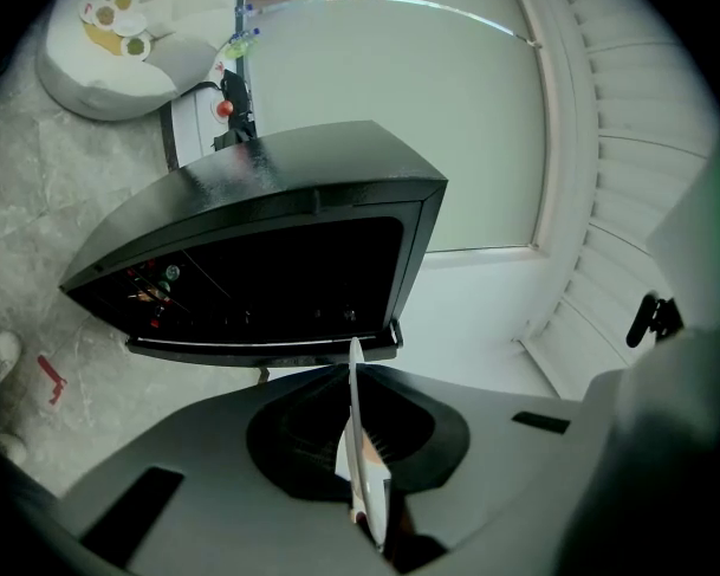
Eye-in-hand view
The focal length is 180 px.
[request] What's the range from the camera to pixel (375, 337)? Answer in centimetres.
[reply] 40.3cm
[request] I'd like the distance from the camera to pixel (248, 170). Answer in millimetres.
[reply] 153mm
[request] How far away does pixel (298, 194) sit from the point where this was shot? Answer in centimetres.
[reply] 11.9cm
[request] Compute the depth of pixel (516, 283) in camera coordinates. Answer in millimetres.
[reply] 1123mm
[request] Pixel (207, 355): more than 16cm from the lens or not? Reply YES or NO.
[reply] YES
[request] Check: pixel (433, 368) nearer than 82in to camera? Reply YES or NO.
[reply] YES
